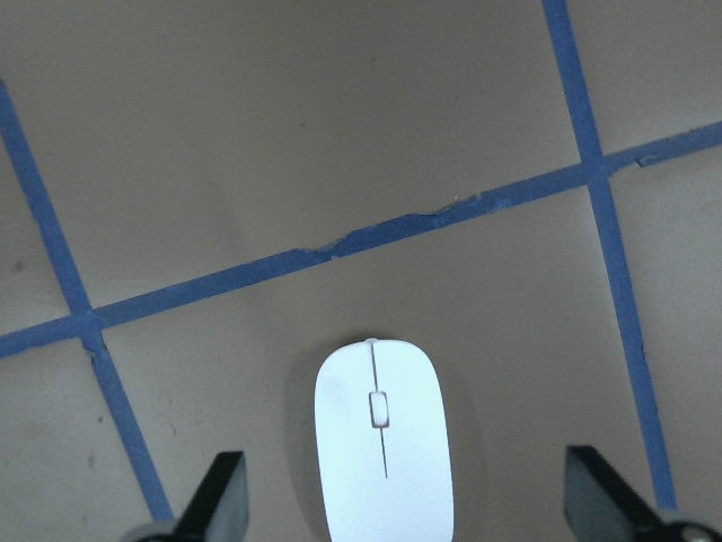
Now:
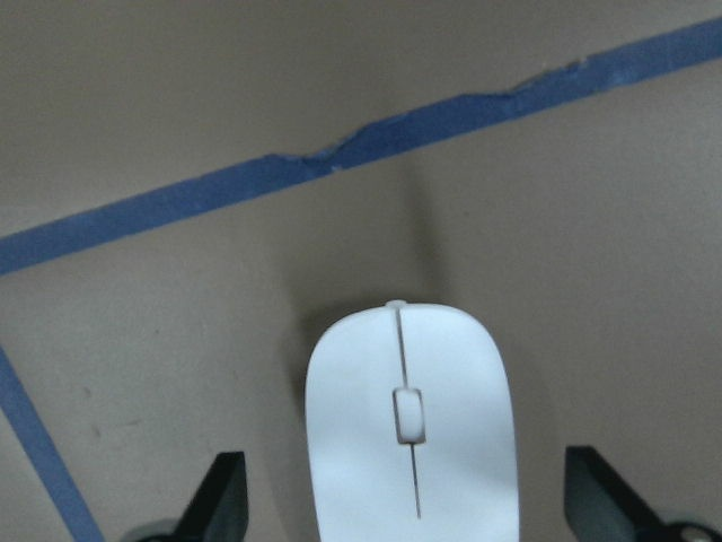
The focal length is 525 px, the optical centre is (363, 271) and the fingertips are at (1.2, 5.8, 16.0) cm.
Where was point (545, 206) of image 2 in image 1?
[462, 279]
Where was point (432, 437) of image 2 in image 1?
[394, 423]
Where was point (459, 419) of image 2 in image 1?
[410, 411]
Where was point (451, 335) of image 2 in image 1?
[405, 359]
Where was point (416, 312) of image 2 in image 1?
[383, 344]
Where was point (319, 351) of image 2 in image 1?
[322, 370]
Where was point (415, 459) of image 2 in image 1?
[383, 437]
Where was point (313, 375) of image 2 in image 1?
[318, 385]
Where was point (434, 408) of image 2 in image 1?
[394, 404]
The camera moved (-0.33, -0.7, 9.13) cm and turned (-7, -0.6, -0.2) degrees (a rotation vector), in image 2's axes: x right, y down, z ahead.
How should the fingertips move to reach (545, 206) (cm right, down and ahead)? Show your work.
In image 1: (462, 279)
Lens distortion: small
With the camera's turn undone = (462, 279) rotated by (7, 0.6, 0.2) degrees = (468, 215)
Shift in x = 468 - 545 = -77 px
Pixels from centre = 468 - 363 = 105 px
Depth = (focal length × move right - pixels from centre × move ahead) / shift = (525 × (-0.33) - 105 × 9.13) / (-77) = (-173.25 - 958.65) / (-77) = -1131.9 / (-77) = 14.7 cm
Right of the camera = (x - centre x) × depth / focal length = (545 - 363) × 14.7 / 525 = 5.1 cm
Down from the camera = (y - centre y) × depth / focal length = (206 - 271) × 14.7 / 525 = -1.8 cm
Offset = (right, down, depth) - fingertips = (5.1, -1.8, 14.7) - (1.2, 5.8, 16.0) = (3.9, -7.6, -1.3) cm
Between the fingers? no
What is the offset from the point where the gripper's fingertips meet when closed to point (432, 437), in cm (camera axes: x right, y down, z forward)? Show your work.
In image 1: (394, 423)
Lens distortion: small
With the camera's turn undone = (394, 423) rotated by (7, 0.6, 0.2) degrees = (398, 356)
Shift in y = 356 - 437 = -81 px
Pixels from centre = 356 - 271 = 85 px
Depth = (focal length × move down - pixels from centre × move ahead) / shift = (525 × (-0.7) - 85 × 9.13) / (-81) = (-367.5 - 776.05) / (-81) = -1143.55 / (-81) = 14.1 cm
Right of the camera = (x - centre x) × depth / focal length = (432 - 363) × 14.1 / 525 = 1.9 cm
Down from the camera = (y - centre y) × depth / focal length = (437 - 271) × 14.1 / 525 = 4.5 cm
Offset = (right, down, depth) - fingertips = (1.9, 4.5, 14.1) - (1.2, 5.8, 16.0) = (0.7, -1.3, -1.9) cm
Between the fingers? maybe
